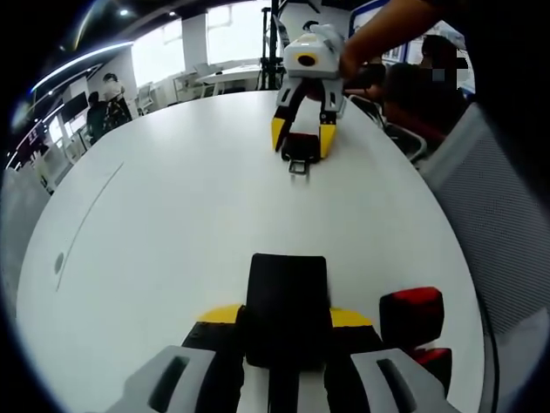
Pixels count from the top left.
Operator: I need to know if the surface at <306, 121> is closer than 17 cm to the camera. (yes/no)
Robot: no
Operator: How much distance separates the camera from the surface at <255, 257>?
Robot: 11.6 cm
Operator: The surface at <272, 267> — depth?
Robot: 11.0 cm
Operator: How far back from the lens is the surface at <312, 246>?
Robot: 15.9 cm
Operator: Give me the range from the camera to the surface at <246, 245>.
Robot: 16.1 cm
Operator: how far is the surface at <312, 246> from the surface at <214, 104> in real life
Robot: 52.4 cm
